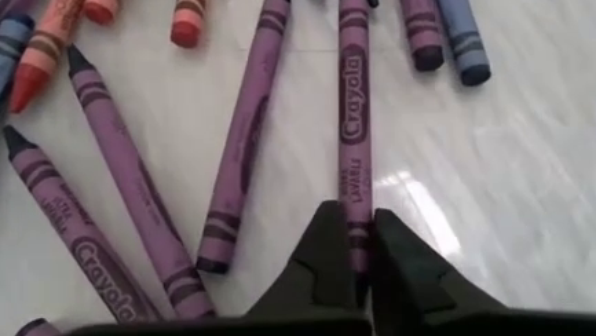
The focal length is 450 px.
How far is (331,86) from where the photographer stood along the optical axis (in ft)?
0.422

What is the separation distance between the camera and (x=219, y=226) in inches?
4.41

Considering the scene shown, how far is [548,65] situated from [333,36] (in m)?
0.062

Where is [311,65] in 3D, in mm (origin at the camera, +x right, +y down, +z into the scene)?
(4, -30, 132)

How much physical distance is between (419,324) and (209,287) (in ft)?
0.210

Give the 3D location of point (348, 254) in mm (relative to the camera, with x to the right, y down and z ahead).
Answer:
(9, 15, 80)

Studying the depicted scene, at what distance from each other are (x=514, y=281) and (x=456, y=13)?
2.88 inches

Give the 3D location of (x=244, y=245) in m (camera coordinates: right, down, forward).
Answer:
(-0.014, 0.020, 0.117)

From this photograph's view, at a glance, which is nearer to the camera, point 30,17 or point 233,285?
point 233,285

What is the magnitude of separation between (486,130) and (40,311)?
12.6 centimetres

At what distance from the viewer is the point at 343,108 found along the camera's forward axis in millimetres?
121

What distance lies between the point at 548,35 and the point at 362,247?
0.294 feet

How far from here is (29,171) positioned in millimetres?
122

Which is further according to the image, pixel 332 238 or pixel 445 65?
pixel 445 65

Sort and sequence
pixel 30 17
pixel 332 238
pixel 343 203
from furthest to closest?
pixel 30 17 → pixel 343 203 → pixel 332 238

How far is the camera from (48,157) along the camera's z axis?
13.1 centimetres

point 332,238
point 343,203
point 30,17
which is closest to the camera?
point 332,238

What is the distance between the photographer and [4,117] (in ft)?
0.447

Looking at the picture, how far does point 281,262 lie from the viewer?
0.115 m

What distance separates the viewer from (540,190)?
0.113m

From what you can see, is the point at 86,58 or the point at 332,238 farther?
the point at 86,58

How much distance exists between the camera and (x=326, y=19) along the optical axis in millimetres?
137
